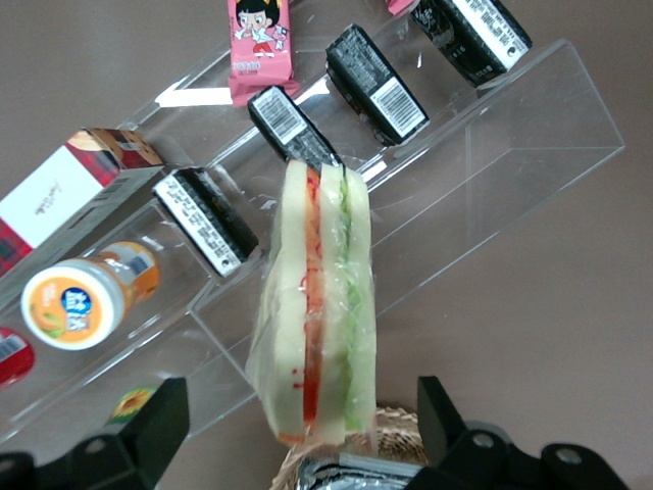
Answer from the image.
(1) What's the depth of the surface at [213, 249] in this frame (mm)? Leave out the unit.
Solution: 261
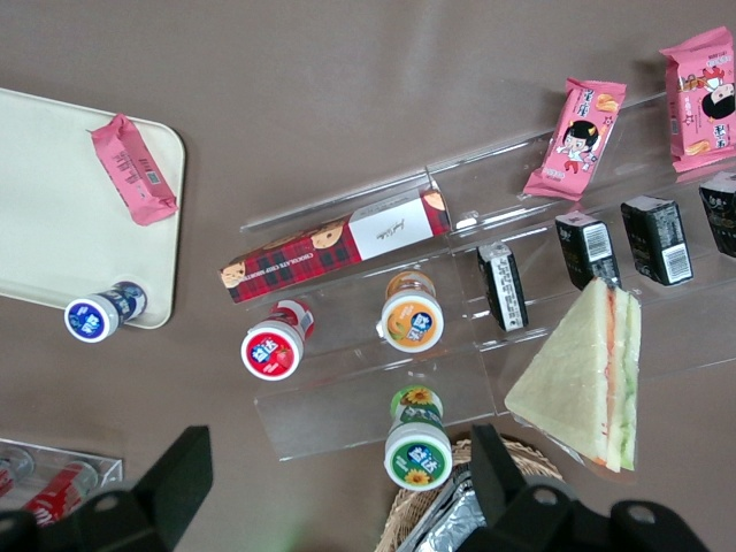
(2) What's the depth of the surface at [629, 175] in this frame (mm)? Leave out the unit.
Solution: 495
